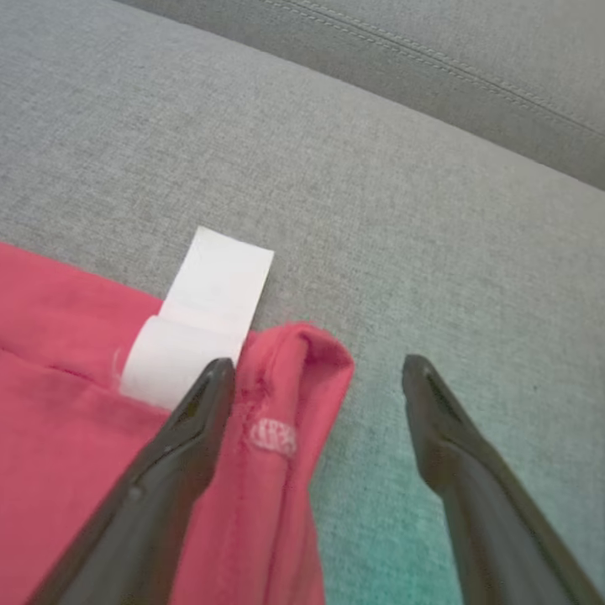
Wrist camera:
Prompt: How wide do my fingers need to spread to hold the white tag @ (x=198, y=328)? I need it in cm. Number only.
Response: 2.5

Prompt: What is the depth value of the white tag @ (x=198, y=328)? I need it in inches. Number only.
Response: 4.5

